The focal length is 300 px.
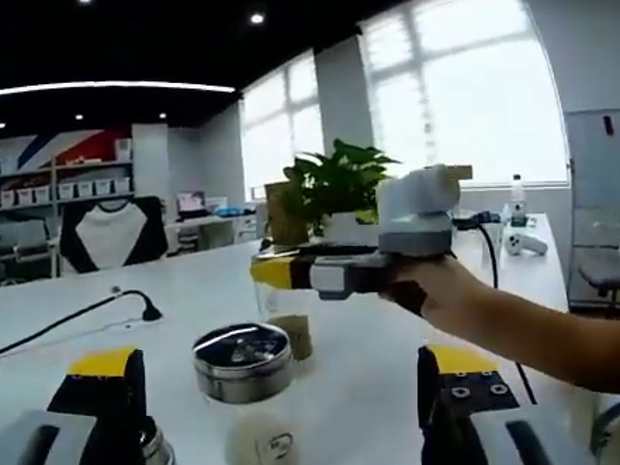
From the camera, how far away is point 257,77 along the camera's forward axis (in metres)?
3.709

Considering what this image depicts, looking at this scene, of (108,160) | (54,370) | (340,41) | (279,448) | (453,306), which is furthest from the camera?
(108,160)

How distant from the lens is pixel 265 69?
3.571 m

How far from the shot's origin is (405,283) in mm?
247

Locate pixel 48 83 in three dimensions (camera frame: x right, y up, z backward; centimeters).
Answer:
(-299.6, 172.7, -206.7)

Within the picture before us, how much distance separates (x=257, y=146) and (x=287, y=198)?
126.11 inches

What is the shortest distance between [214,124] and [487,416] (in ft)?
17.756

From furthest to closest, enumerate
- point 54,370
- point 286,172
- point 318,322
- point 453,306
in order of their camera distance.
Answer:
point 286,172 → point 318,322 → point 54,370 → point 453,306

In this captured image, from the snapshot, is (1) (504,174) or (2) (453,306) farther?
(1) (504,174)

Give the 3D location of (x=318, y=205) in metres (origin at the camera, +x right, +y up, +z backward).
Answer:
(0.028, 0.086, -0.950)

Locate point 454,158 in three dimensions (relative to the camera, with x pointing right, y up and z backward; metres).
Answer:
(1.179, 0.584, -2.130)

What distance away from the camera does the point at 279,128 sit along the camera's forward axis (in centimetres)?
362.1

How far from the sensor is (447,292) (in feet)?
0.723

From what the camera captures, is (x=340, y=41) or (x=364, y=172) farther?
(x=340, y=41)

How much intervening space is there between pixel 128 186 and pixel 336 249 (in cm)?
491.7

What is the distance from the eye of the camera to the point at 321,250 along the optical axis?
0.321 m

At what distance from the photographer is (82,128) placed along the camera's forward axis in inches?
148.20

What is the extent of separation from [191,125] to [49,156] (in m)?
2.776

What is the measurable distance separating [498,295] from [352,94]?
2852mm

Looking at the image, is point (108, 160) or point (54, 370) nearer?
point (54, 370)

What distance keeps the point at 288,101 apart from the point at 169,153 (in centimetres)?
262.9

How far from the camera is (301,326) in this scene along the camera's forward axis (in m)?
0.295

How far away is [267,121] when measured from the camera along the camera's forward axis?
3751 mm
